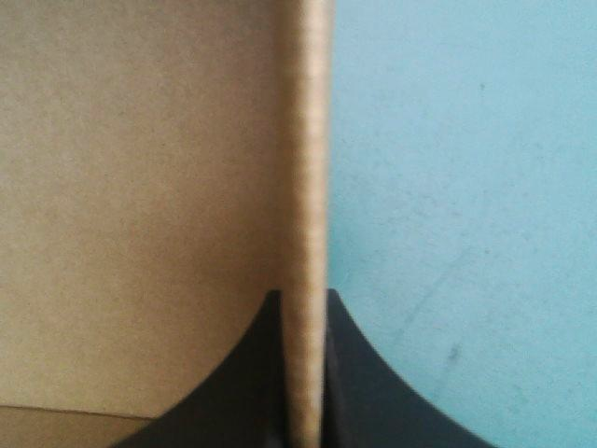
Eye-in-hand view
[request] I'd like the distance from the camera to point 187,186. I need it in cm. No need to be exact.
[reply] The depth is 17 centimetres.
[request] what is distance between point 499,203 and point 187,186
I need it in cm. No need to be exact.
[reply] Estimated: 17 centimetres.
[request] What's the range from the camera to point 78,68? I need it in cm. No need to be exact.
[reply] It's roughly 16 centimetres from the lens.
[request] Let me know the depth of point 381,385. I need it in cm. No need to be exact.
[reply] Looks like 8 centimetres.
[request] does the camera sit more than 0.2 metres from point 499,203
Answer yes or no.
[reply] yes
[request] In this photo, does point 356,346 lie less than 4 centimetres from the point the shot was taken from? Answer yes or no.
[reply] no
